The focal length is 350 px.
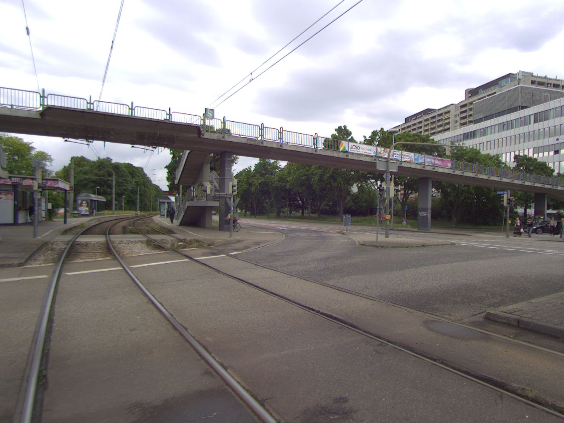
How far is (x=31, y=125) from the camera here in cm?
1807

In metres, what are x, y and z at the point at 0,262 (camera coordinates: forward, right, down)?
(8.61, -6.88, 1.19)

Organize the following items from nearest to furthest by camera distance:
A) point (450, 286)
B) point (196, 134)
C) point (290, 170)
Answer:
point (450, 286) < point (196, 134) < point (290, 170)

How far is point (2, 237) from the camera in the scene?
606 inches

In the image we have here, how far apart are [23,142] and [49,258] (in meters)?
82.6

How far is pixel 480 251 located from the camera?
40.2 feet

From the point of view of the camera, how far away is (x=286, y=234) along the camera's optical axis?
20.3 metres

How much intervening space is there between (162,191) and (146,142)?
21.7m

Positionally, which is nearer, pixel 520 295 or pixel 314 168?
pixel 520 295

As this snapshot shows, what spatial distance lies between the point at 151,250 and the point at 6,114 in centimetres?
1121

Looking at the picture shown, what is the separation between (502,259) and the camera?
10141 millimetres

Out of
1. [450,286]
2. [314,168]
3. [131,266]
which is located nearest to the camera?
[450,286]

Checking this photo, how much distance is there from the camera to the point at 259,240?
53.7ft

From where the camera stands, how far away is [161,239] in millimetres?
17711

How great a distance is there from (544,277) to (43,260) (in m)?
13.3

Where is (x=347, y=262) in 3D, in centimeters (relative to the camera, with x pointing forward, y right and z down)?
(993, 189, 142)

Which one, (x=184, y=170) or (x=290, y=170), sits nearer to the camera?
(x=184, y=170)

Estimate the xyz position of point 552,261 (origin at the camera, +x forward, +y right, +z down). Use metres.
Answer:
(10.10, 7.99, 1.40)

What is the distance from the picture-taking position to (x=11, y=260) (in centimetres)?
887

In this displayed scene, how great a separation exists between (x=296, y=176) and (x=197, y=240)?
52.0m

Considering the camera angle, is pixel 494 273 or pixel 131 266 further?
pixel 131 266

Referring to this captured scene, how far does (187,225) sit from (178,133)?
7.97 meters

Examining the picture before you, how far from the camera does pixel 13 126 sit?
17.8 metres
